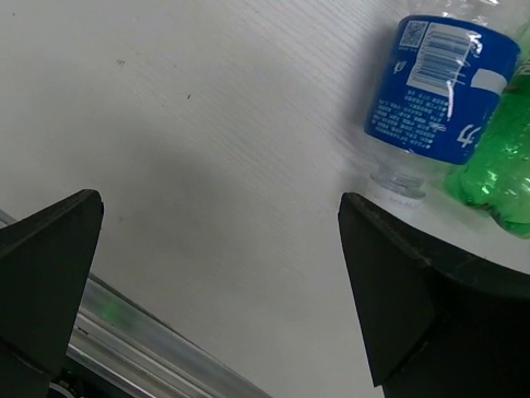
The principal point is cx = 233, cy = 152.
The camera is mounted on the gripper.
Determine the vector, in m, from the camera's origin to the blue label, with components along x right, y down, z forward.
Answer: (0.106, -0.040, 0.208)
